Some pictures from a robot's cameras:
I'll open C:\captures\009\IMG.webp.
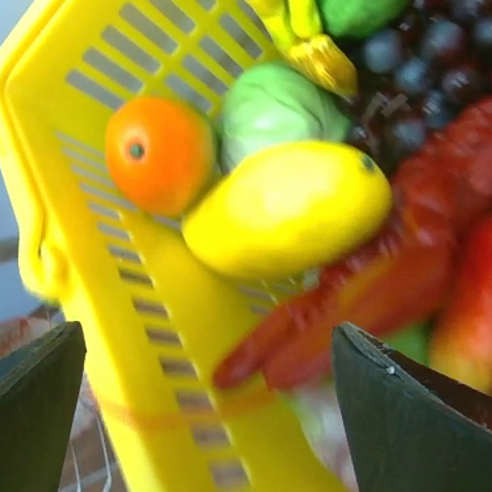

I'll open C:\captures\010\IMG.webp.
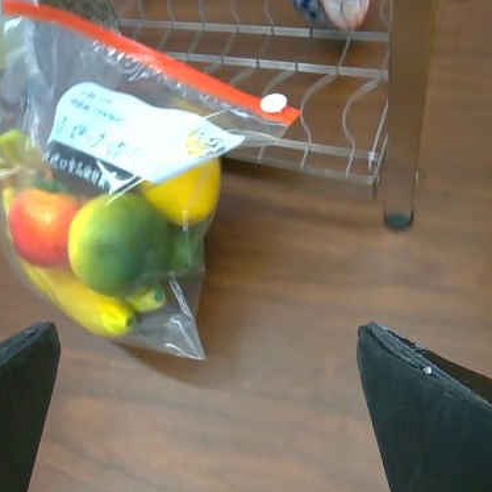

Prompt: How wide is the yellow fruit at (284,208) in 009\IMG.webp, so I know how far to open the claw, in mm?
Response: approx. 60 mm

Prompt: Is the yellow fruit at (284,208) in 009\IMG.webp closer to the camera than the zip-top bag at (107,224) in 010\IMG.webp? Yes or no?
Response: yes

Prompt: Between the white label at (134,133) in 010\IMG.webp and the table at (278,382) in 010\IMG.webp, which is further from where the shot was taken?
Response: the table

